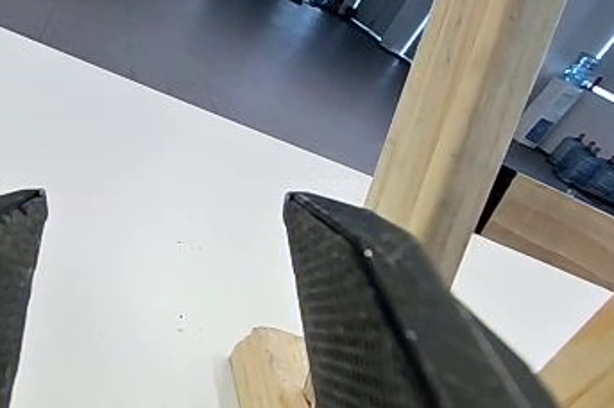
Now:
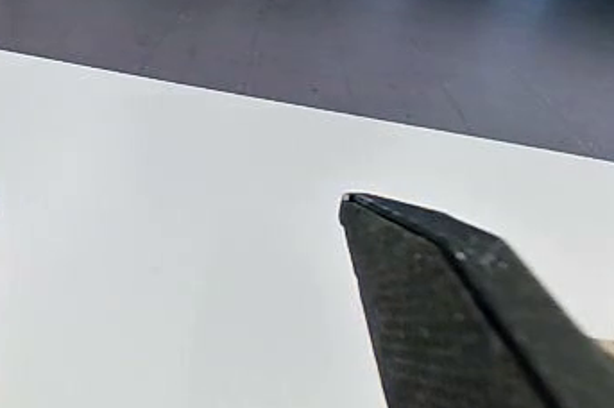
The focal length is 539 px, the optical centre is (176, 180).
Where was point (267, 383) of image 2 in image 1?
out of view
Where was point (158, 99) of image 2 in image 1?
out of view
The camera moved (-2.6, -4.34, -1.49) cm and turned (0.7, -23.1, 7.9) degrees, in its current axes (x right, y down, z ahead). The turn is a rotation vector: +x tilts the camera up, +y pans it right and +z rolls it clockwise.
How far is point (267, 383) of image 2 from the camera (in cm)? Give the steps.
Match in image 1: out of view, so can't triangulate
Depth by eye ≈ 26.5 cm
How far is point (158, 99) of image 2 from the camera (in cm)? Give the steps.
Match in image 1: out of view, so can't triangulate
Depth by eye ≈ 52.5 cm
